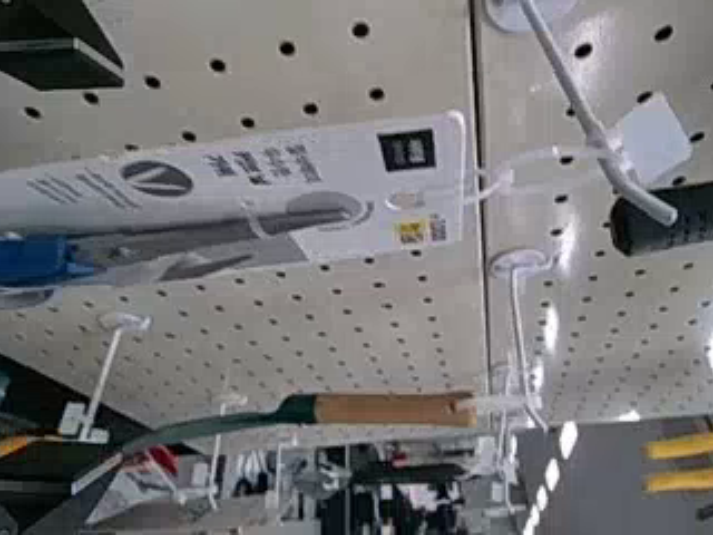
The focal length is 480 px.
Question: camera-to-spot at (393, 50) minus camera-to-white card seen at (252, 168) (mm)?
Answer: 71

Question: The spot at (261, 123) is how far from the camera (mm)?
Answer: 214

Question: Tell me the distance between the camera and the blue handle seen at (16, 259). In mm, please.
Answer: 142

Question: Which is nearest the camera out of the spot at (377, 192) and the spot at (346, 511)?
Answer: spot at (377, 192)

Question: If you stretched a string from the blue handle seen at (16, 259) straight to the spot at (393, 50), how long would it be (mm)?
Answer: 149

